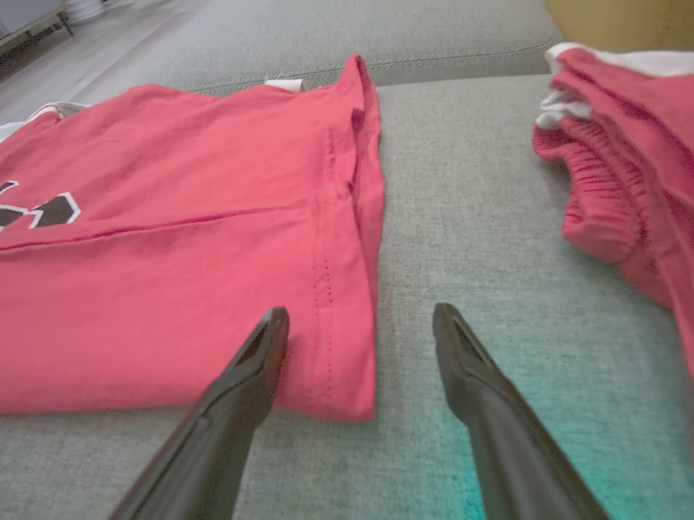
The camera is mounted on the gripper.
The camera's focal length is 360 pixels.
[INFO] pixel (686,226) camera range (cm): 9
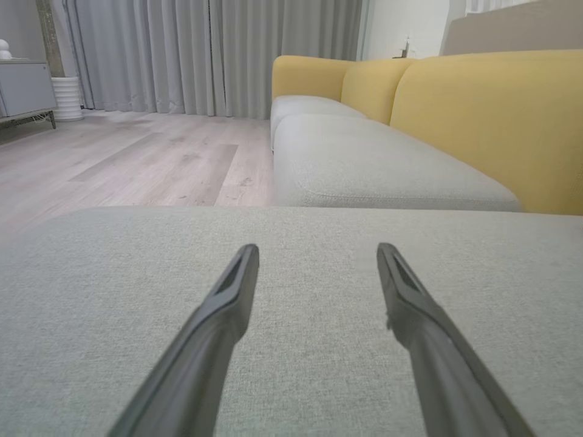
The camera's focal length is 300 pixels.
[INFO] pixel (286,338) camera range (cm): 21
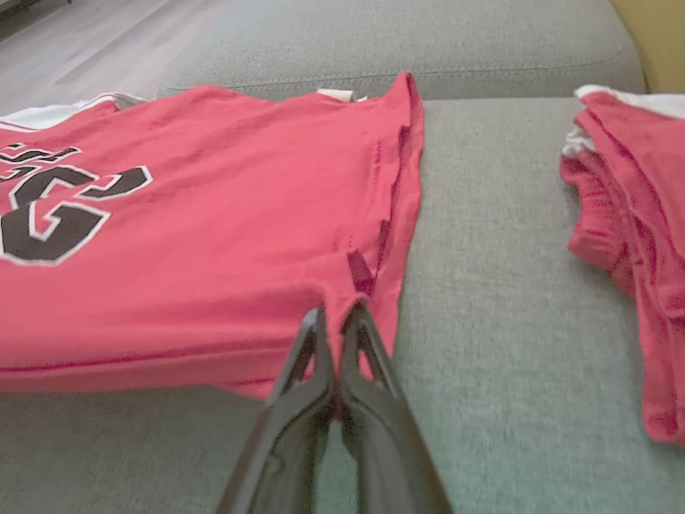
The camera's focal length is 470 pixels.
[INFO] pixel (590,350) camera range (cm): 17
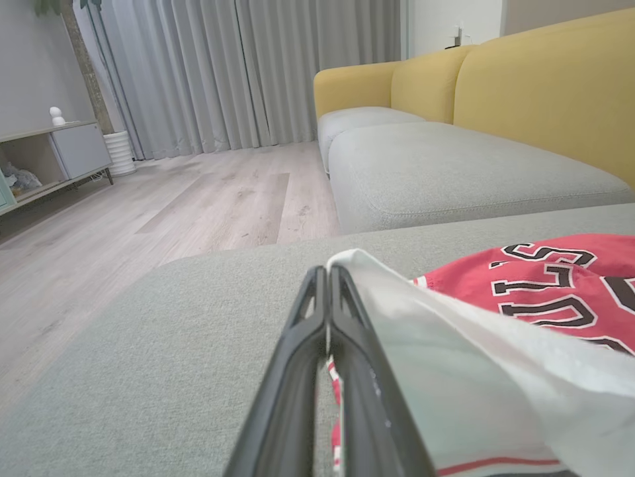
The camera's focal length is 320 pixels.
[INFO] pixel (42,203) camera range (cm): 241
